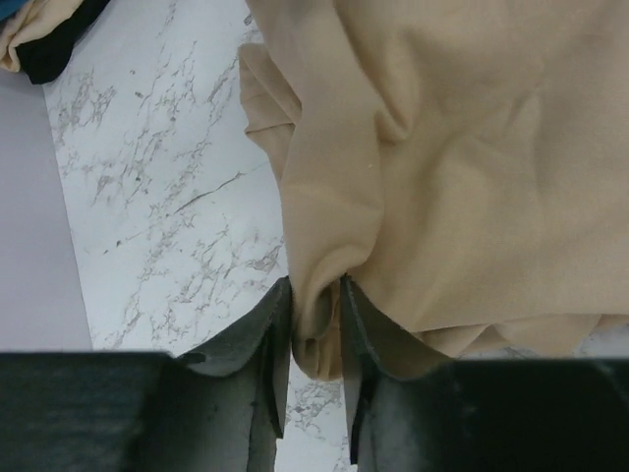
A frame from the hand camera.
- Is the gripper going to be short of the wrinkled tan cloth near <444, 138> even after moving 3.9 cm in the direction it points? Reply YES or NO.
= YES.
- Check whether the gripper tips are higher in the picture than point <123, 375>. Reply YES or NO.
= YES.
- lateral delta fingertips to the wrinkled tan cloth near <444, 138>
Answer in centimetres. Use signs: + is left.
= -6.3
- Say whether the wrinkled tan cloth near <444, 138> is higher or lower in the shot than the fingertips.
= Higher.
